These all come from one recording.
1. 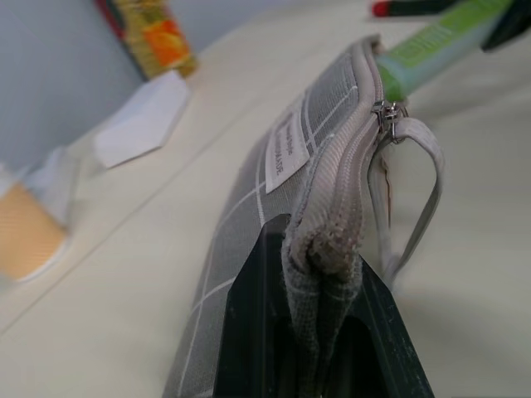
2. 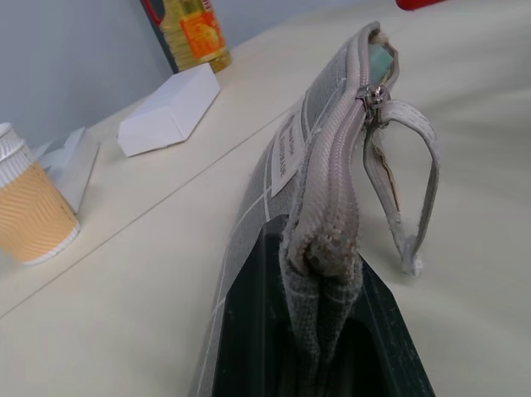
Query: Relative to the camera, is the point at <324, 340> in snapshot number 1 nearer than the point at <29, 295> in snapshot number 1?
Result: Yes.
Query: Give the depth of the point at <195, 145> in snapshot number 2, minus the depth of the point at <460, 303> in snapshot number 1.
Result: 22.6 cm.
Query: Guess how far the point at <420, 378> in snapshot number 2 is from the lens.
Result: 5.4 cm.
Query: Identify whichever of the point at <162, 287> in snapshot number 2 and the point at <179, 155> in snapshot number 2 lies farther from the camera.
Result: The point at <179, 155> in snapshot number 2.
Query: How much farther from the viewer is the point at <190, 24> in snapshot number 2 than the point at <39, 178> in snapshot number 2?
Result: 26.9 cm.
